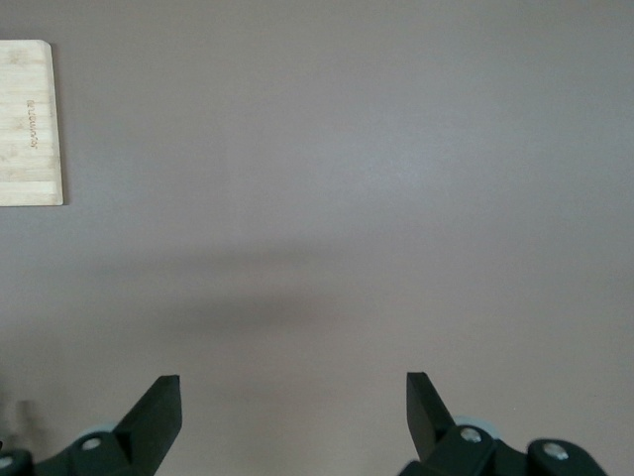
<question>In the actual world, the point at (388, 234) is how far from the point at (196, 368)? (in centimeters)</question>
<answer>My estimate is 37.0 centimeters.</answer>
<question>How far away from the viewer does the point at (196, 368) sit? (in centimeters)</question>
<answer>It's roughly 61.0 centimeters from the lens.</answer>
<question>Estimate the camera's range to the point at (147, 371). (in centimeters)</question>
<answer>Its depth is about 61.3 centimeters.</answer>
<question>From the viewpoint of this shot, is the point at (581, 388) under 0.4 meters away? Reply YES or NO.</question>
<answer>NO</answer>
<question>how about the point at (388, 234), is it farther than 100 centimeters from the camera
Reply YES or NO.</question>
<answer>NO</answer>
